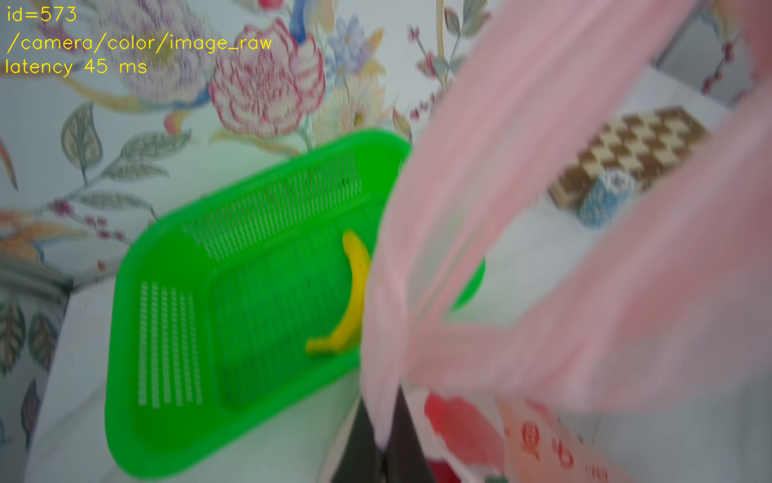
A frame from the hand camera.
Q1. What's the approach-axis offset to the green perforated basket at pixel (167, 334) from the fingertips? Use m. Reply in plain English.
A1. Estimated 0.172 m.

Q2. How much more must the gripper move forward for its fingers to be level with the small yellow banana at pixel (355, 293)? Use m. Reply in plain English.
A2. I'd say 0.204 m.

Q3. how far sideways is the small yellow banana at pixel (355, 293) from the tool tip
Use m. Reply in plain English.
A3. Maybe 0.029 m to the left.

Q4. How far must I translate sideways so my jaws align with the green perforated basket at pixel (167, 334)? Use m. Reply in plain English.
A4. 0.244 m to the left.

